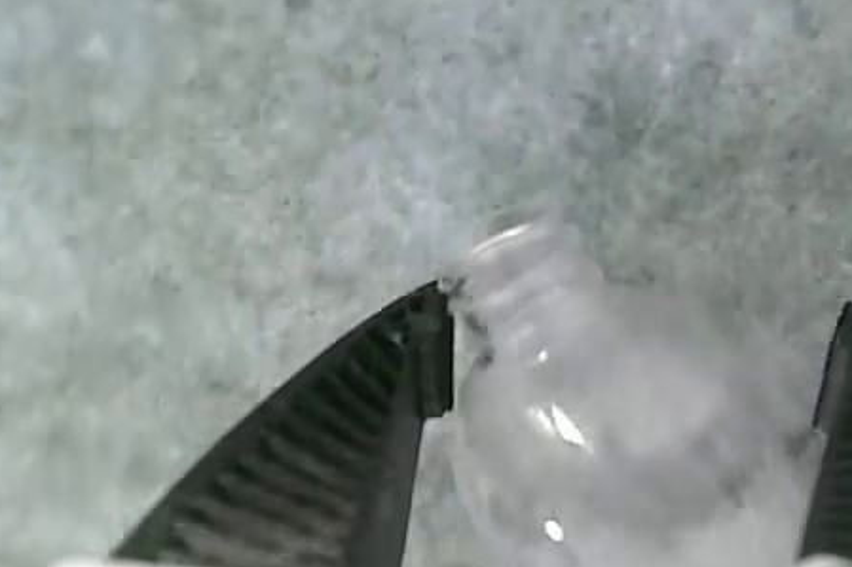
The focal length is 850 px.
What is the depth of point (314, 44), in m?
0.124
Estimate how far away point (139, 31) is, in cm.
12.2
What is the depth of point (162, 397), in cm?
13.7
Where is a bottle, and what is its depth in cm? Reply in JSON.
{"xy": [564, 368], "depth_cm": 12.9}
